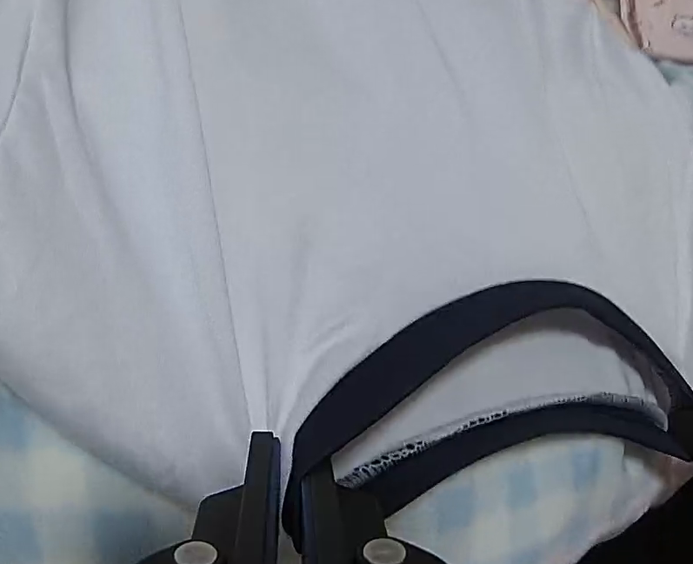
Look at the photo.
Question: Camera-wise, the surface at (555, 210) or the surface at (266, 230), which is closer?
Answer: surface at (266, 230)

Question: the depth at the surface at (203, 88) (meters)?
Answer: 0.162

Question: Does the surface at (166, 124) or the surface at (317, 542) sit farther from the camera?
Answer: surface at (166, 124)

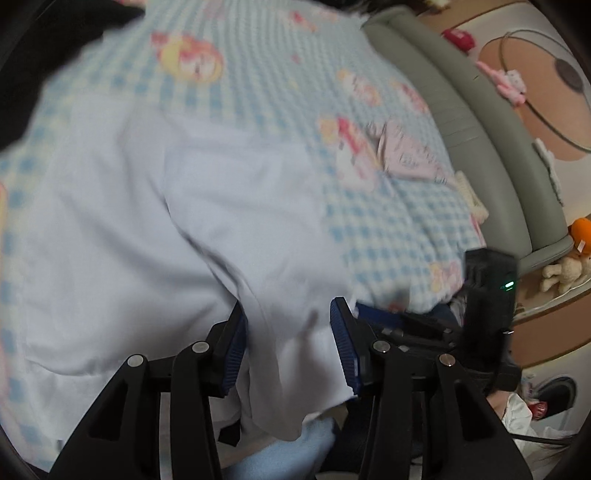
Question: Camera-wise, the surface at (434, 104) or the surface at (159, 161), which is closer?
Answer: surface at (159, 161)

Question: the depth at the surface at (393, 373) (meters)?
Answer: 0.062

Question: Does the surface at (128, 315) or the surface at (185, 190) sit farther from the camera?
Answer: surface at (185, 190)

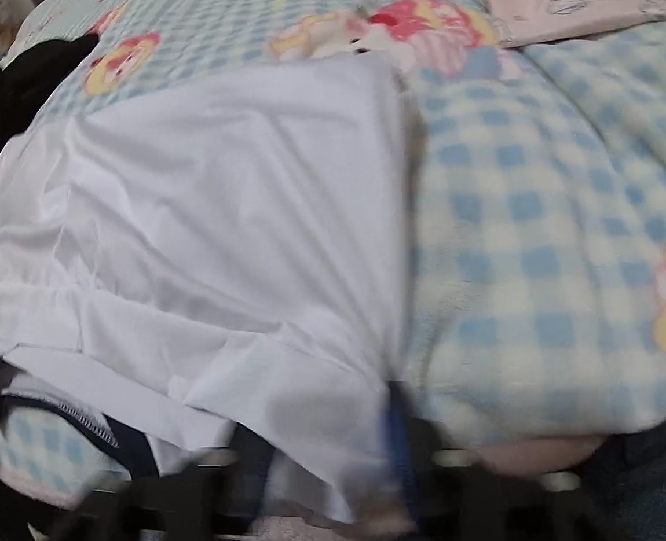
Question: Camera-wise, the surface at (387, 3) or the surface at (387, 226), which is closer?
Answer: surface at (387, 226)

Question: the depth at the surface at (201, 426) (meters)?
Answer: 0.123

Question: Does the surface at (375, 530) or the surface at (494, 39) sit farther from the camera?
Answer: surface at (494, 39)

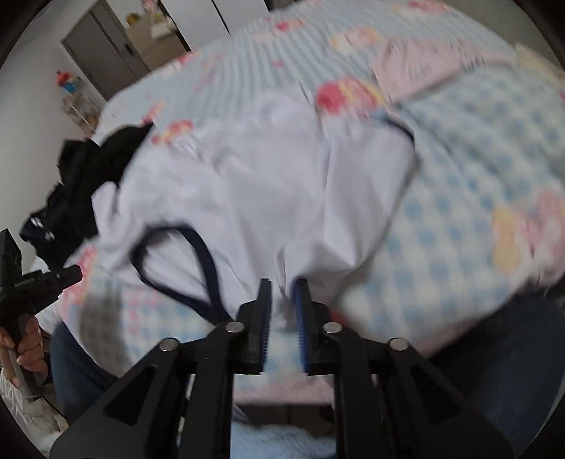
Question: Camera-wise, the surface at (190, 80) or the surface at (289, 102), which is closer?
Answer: surface at (289, 102)

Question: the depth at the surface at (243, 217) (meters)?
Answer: 0.192

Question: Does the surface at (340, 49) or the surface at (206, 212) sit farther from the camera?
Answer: surface at (340, 49)

